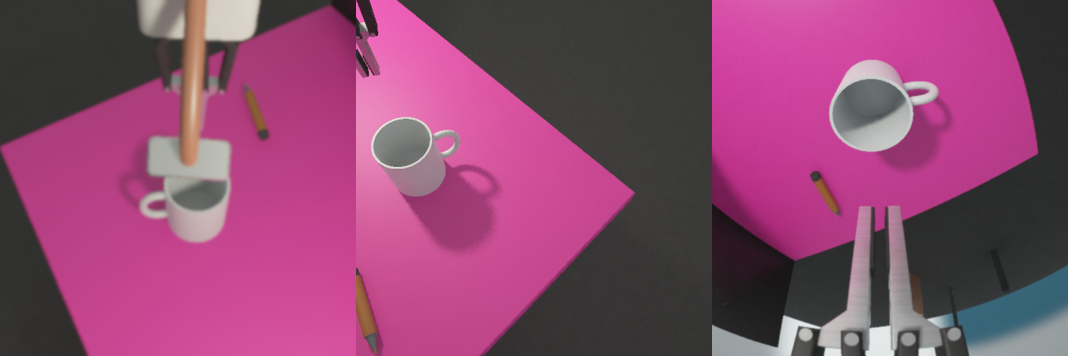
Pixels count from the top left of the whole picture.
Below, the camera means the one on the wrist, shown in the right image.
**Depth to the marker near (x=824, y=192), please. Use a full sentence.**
From the lens, the marker near (x=824, y=192) is about 38.0cm away.

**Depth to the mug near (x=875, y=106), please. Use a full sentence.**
From the lens, the mug near (x=875, y=106) is about 29.5cm away.

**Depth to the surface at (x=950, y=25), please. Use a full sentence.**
From the lens, the surface at (x=950, y=25) is about 22.7cm away.

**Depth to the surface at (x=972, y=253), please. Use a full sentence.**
From the lens, the surface at (x=972, y=253) is about 202.6cm away.

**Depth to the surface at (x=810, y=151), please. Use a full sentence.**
From the lens, the surface at (x=810, y=151) is about 34.1cm away.

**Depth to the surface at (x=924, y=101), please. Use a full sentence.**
From the lens, the surface at (x=924, y=101) is about 21.5cm away.

